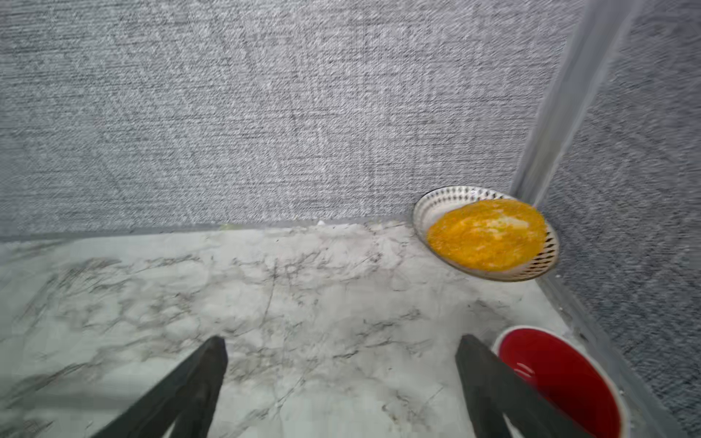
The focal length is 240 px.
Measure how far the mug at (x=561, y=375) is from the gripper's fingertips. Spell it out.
two hundred forty-eight millimetres
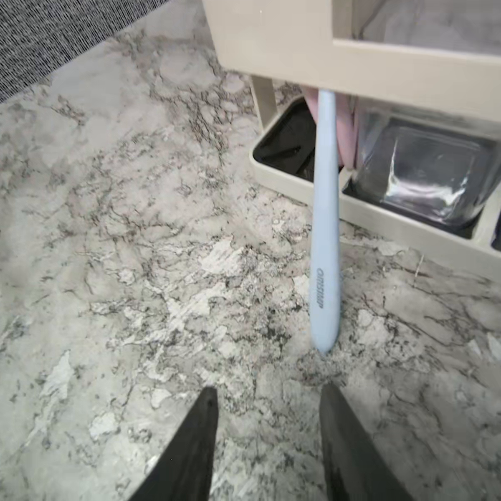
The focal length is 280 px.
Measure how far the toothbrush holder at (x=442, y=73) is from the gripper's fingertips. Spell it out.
one hundred thirteen millimetres
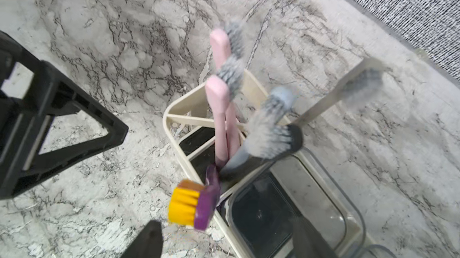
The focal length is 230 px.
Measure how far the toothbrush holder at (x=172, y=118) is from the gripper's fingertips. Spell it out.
ninety-seven millimetres
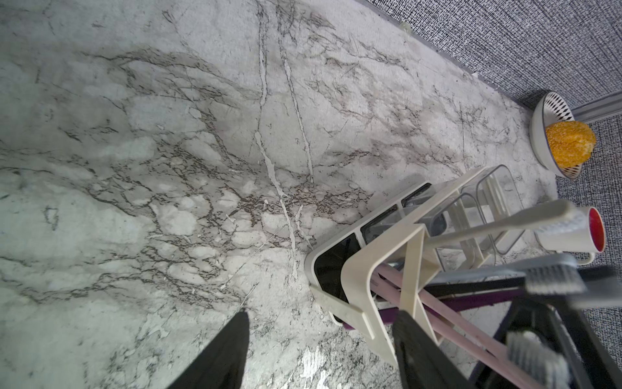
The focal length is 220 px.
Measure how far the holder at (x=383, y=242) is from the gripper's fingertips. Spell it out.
ninety-two millimetres
